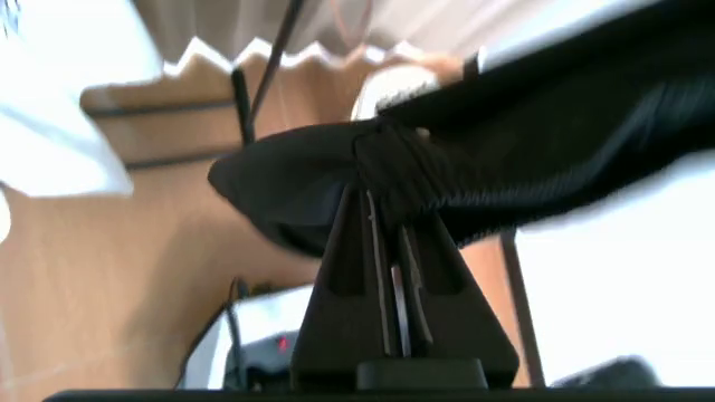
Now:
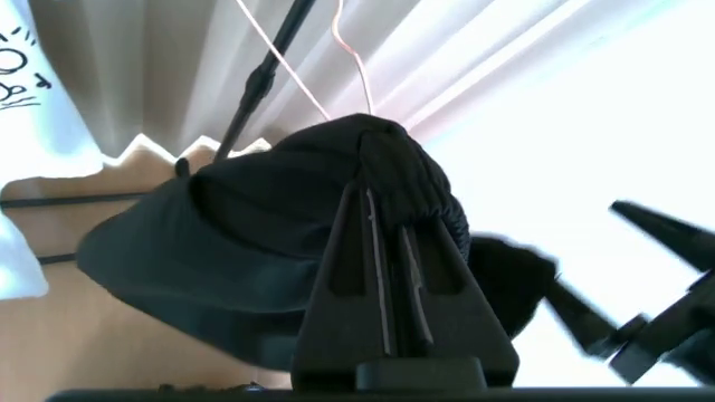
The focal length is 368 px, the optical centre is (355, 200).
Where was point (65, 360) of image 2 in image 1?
[154, 252]
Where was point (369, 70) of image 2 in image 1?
out of view
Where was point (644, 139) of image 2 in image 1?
out of view
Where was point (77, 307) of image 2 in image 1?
[158, 208]
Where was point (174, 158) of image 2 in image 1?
[229, 64]
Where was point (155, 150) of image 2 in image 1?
[211, 56]
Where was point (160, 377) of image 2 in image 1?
[235, 271]
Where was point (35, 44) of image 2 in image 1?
out of view
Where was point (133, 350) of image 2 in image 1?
[209, 247]
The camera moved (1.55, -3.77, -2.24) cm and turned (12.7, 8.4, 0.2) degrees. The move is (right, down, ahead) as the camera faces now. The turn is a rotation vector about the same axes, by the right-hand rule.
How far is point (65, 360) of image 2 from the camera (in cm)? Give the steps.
Match in image 1: (154, 252)
Lens distortion: small
Without the rotation = (154, 252) rotated by (-12.7, -8.4, -0.2) degrees = (61, 351)
Disparity in y = 351 - 360 = -9 px, too small to triangulate
Depth ≈ 93.9 cm
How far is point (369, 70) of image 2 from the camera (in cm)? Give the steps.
Match in image 1: out of view, so can't triangulate
Depth ≈ 95.2 cm
